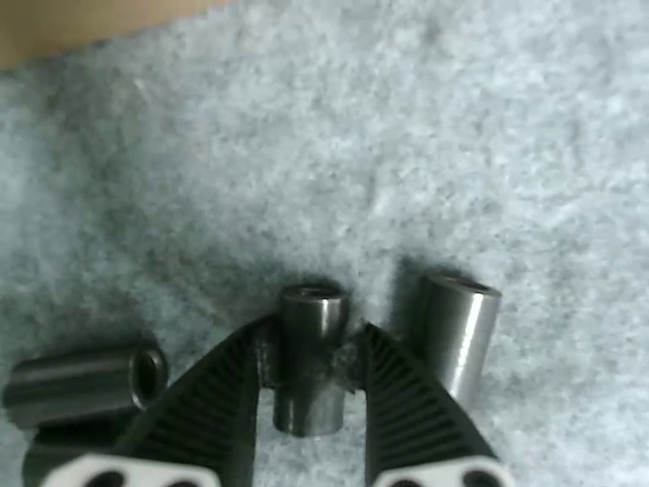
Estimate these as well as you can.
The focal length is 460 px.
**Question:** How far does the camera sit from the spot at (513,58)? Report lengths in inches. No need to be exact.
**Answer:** 4in.

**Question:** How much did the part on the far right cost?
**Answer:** I can't tell its price from the photo.

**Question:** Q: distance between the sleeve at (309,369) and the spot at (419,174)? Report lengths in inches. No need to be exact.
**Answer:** Around 2in.

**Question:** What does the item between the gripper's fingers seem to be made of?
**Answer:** It seems to be made of shiny, dark grey metal.

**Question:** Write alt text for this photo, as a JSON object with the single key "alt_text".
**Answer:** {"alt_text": "A gripper's two black ridged fingers around a small metal cylinder, with similar cylinders on either side, on a mottled grey surface."}

